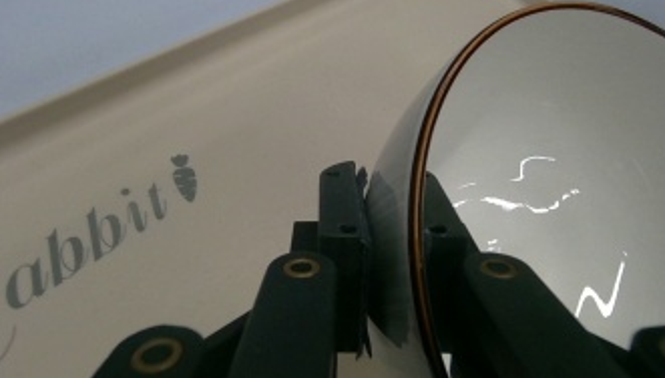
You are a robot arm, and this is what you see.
what is distance of the surface at (195,113) to the camera
Measure in m.
0.180
Tell me the depth offset from the bowl at (587,196) to the tray at (105,145). Measure in m.
0.045
What is the distance between the camera and the surface at (85,115), in m?
0.163
Give me the range from the camera to the surface at (197,57). Measure in m.
0.187
camera distance: the surface at (21,234) less than the surface at (376,145)?
Yes.
What's the camera's distance to the surface at (219,105), in m?
0.185
Can you measure the surface at (376,145) to the tray at (105,145), in m?
0.113
What is the true 3D distance from the surface at (195,113) to the bowl at (587,196), in m?
0.144
